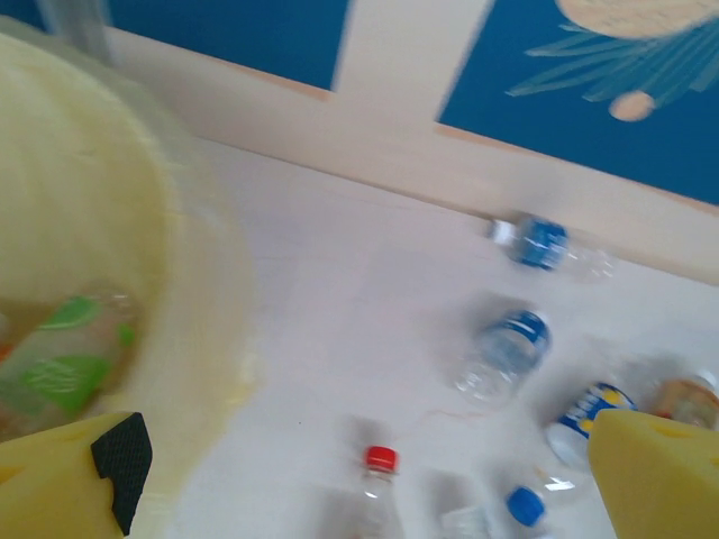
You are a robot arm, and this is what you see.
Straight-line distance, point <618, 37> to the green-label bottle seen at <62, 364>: 0.539 m.
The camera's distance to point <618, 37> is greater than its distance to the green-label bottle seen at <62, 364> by 0.114 m.
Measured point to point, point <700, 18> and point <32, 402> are 0.609 m apart.
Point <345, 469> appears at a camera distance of 0.415 m.
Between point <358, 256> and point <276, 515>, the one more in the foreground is point <276, 515>.
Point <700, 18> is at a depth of 0.389 m.
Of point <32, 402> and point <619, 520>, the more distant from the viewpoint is point <32, 402>.
